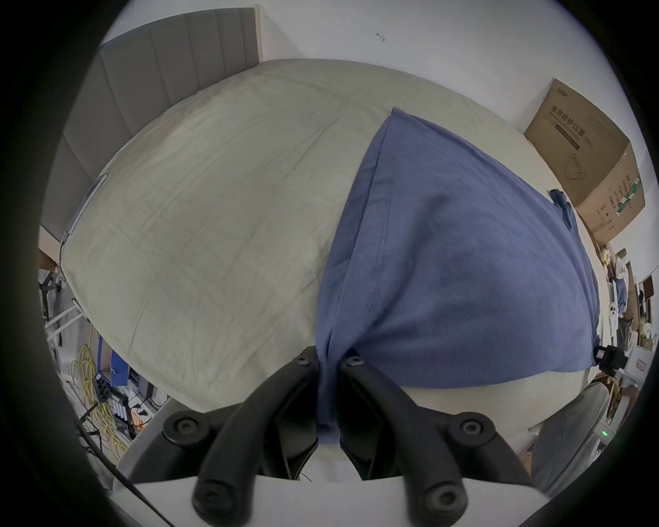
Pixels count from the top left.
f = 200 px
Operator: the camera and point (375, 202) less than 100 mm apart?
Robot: No
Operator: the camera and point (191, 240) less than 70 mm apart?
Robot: No
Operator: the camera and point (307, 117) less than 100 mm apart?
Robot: No
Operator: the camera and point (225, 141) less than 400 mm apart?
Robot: Yes
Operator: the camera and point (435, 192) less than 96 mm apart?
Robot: No
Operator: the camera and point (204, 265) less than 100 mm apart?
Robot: No
